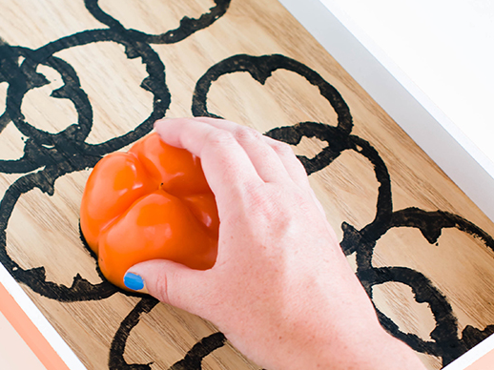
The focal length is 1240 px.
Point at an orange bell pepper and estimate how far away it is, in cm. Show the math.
Position in the image: (149, 209)
Edges: (80, 211), (216, 207)
Apparent size = √((216 − 80)² + (211 − 207)²) = 136 px
Real size ≈ 7.8 cm
Depth = focal length × real size ÷ apparent size = 1240 × 7.8 ÷ 136 = 71.1 cm
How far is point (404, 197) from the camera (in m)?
0.76
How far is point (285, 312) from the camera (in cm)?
63.7
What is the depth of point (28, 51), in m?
0.80
